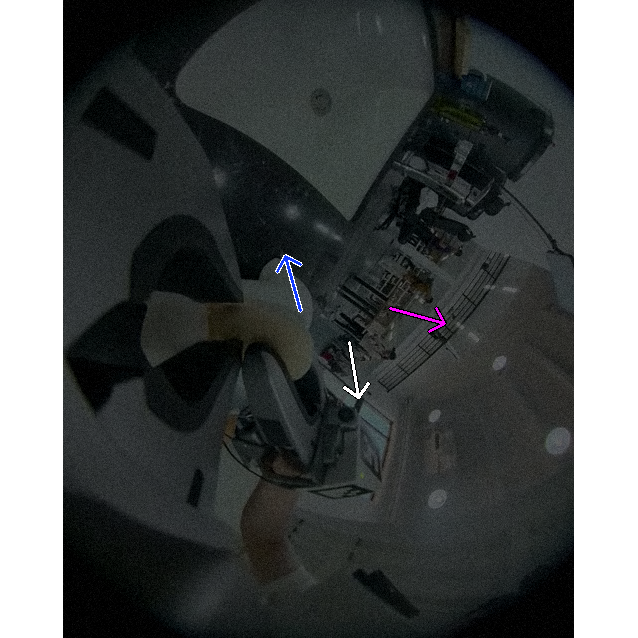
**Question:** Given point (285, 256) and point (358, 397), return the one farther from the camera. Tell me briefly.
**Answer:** Point (358, 397) is more distant.

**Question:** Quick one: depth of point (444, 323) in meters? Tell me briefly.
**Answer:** It's about 4.678 meters away.

